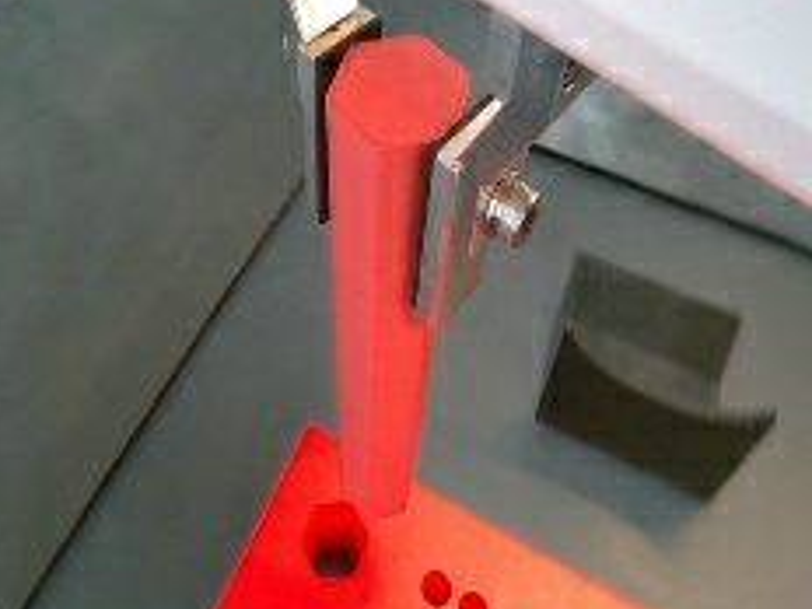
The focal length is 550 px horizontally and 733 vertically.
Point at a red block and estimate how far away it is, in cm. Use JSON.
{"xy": [390, 103], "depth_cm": 11.6}
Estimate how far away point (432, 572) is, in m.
0.291
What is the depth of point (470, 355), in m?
0.421
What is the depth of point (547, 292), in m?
0.453
